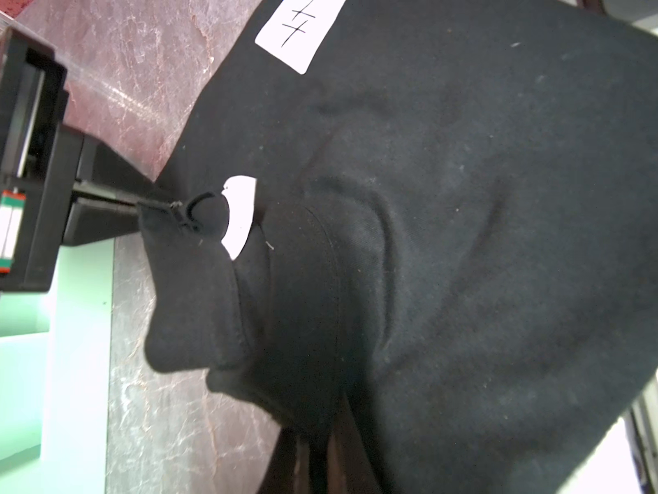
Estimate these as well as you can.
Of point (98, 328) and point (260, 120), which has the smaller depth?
In the depth comparison of point (98, 328) and point (260, 120), the closer one is point (260, 120).
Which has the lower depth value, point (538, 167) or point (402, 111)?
Between point (538, 167) and point (402, 111), the one closer to the camera is point (538, 167).
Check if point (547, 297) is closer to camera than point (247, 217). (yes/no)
Yes.
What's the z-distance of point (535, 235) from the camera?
The estimated depth of point (535, 235) from the camera is 111 mm.
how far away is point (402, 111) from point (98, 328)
The direct distance between point (98, 328) and point (402, 111) works out to 286 mm.
